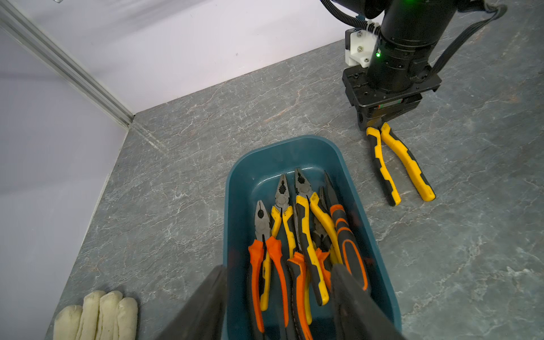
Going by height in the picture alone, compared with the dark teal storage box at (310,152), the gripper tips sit lower.
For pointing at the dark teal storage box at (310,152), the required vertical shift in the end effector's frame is down.
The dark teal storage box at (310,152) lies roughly 22.9 centimeters from the fingertips.
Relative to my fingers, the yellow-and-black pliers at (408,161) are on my right.
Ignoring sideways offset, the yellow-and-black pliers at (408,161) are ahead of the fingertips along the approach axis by 18.3 centimeters.
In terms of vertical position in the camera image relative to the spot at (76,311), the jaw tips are further up.
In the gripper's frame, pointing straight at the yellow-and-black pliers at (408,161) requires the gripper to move down.
